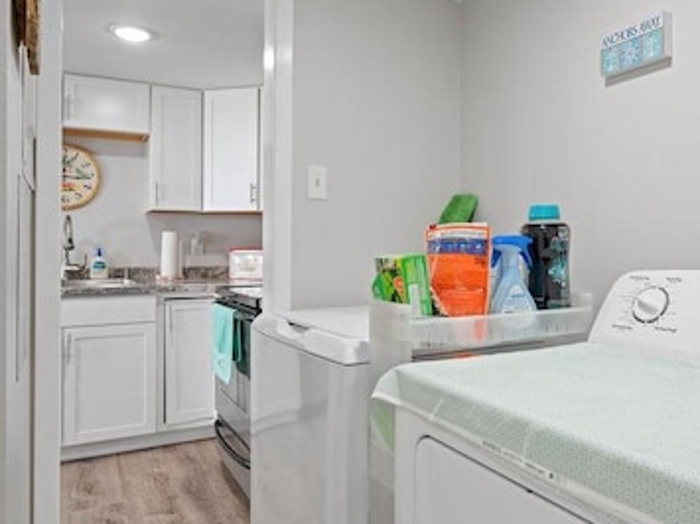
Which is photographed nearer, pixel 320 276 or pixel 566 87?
pixel 566 87

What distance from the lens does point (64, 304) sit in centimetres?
317

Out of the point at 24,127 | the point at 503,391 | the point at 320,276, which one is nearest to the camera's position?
the point at 503,391

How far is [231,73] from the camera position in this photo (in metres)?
3.55

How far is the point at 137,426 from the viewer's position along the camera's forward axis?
3356 mm

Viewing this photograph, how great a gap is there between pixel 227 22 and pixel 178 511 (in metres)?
2.29

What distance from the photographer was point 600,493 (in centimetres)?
59

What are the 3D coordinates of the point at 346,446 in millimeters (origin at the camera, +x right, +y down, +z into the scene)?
(-4, 411, 1268)

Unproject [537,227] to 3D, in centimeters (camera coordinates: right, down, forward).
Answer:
(49, -9, 142)

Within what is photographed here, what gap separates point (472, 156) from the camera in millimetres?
2129

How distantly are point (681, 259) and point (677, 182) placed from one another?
0.20 meters

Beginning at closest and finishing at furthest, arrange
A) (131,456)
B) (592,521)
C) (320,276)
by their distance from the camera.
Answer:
(592,521) < (320,276) < (131,456)

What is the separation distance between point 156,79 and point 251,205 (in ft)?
3.31

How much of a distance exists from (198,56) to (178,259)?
1.52m

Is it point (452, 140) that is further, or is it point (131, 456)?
point (131, 456)

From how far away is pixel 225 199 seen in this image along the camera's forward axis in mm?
3931

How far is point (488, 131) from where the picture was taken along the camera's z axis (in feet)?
6.67

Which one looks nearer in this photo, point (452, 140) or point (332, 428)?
point (332, 428)

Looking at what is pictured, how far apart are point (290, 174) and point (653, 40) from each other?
3.81ft

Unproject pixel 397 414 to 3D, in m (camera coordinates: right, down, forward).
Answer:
(0.09, 0.27, 1.00)

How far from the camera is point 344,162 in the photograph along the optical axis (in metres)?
2.00

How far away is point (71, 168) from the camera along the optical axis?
12.8ft

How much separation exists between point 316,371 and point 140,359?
2.29 metres
